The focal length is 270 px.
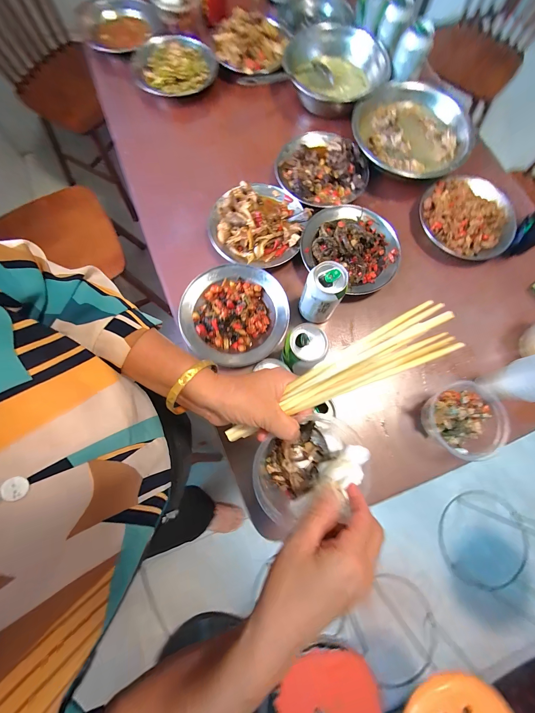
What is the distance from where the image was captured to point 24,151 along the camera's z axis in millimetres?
1381

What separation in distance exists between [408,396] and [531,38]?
1.840 m

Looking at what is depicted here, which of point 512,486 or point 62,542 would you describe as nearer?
point 62,542

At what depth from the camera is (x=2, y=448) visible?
15.4 cm

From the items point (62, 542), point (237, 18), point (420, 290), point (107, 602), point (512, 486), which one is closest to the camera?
point (62, 542)

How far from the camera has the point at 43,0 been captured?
102.0 cm

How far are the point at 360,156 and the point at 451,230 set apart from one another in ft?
0.777

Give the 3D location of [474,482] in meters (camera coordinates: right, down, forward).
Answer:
(0.904, 0.549, 1.189)

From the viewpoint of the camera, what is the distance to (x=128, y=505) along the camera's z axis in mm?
223

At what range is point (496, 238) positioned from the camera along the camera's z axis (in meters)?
0.543

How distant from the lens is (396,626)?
1040mm

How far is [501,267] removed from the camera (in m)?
0.549

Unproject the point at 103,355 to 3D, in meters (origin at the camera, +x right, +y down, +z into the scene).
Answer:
(-0.155, -0.001, 0.258)

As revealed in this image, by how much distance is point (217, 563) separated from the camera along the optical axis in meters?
1.113

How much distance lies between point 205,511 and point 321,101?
49.10 inches

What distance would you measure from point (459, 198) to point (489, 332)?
27.4 centimetres

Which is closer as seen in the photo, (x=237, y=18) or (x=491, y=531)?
(x=237, y=18)

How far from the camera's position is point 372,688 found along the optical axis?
63.0 cm

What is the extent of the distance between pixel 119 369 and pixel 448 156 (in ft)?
2.466

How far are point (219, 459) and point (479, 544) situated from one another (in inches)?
43.33

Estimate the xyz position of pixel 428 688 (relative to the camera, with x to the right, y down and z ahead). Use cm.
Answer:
(40.3, 83.3, 68.3)

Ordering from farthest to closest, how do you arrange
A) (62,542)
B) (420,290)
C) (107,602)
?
1. (420,290)
2. (107,602)
3. (62,542)

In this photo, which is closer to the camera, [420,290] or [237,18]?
[420,290]
